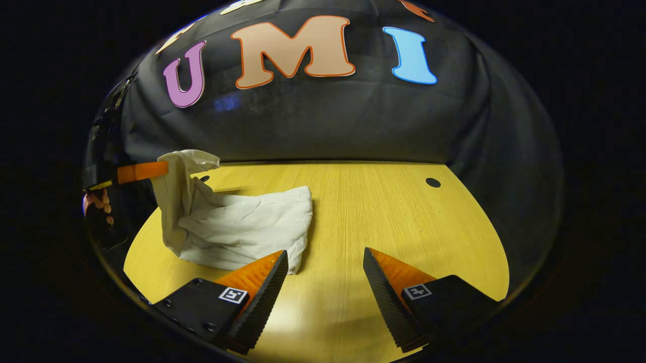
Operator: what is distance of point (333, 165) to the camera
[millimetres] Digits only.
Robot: 600
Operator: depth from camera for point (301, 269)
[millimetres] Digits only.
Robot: 262
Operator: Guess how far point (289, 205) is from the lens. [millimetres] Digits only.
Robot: 360
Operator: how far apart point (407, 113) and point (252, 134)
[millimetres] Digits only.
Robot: 559
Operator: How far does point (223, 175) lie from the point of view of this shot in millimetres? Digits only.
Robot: 613
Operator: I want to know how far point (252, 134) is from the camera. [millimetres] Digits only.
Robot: 541
